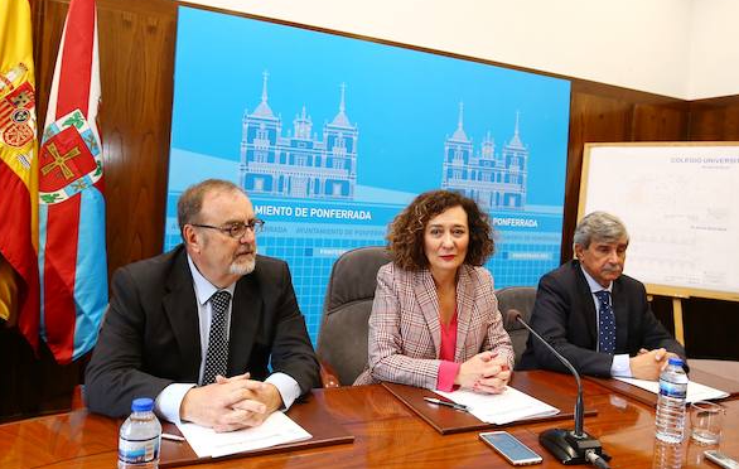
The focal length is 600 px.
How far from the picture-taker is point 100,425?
1381 mm

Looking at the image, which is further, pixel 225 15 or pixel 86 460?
pixel 225 15

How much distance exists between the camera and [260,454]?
4.11 feet

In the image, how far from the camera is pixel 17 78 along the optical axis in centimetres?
246

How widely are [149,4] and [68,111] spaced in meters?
0.81

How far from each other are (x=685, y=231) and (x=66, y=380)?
11.9ft

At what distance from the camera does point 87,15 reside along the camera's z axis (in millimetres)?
2589

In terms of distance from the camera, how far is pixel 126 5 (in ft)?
9.77

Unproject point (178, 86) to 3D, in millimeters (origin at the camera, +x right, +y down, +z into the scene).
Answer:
(-975, -763, 3059)

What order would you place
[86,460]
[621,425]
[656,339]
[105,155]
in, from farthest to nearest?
1. [105,155]
2. [656,339]
3. [621,425]
4. [86,460]

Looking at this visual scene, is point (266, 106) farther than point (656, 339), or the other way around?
point (266, 106)

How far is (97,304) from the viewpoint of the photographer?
8.67 ft

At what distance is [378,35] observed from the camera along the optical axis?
360 cm

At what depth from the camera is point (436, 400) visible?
1621 millimetres

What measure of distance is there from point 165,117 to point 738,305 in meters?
4.05

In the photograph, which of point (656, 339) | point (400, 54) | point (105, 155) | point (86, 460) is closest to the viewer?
point (86, 460)

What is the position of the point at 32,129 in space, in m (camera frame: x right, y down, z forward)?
(-1.38, -0.44, 2.48)

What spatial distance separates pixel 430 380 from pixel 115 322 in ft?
2.90

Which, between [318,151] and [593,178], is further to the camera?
[593,178]

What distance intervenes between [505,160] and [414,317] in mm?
2299

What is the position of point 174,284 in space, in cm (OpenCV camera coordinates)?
(-55, 14, 174)

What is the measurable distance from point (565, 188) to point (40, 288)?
11.0 ft

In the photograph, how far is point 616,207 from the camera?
13.0ft
